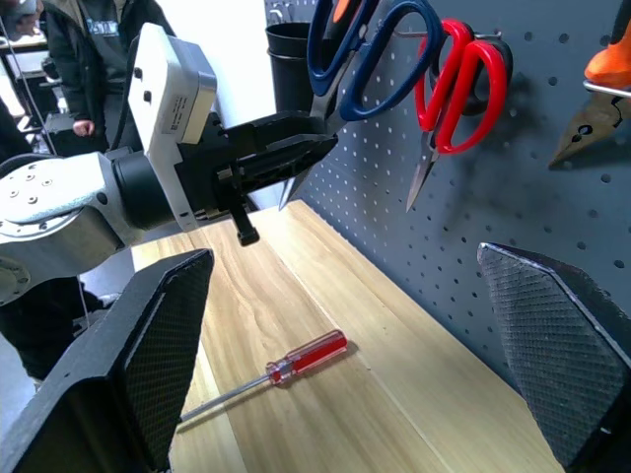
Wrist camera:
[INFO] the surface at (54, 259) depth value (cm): 21.9
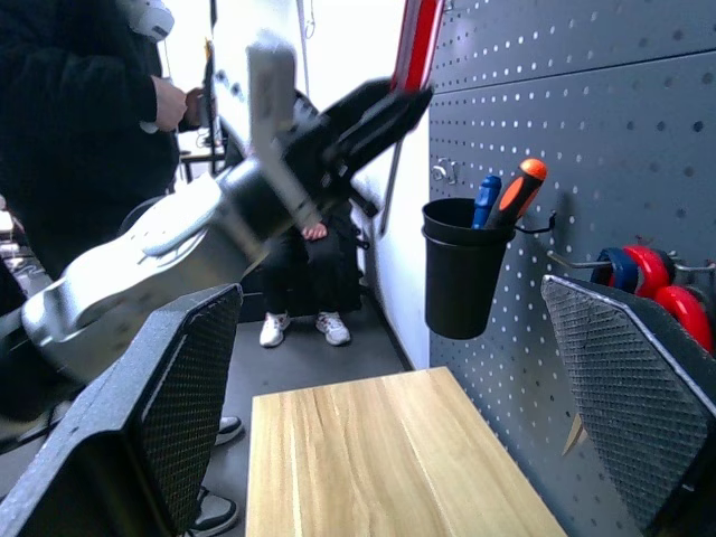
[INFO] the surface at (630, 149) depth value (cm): 28.4
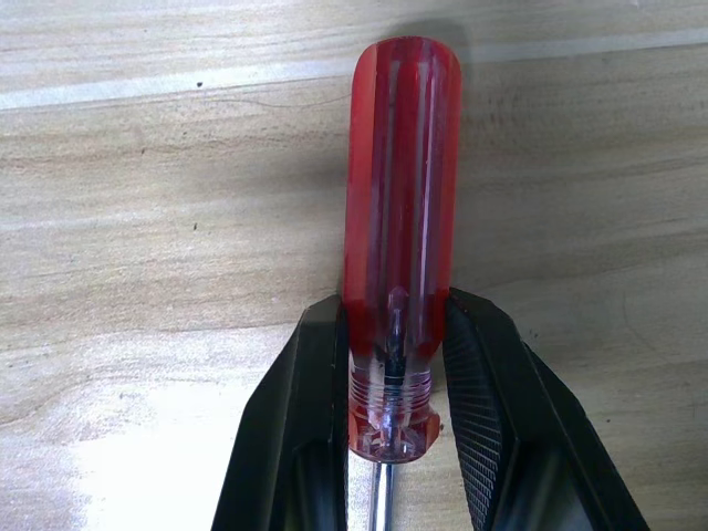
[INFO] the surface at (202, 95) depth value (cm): 10.4
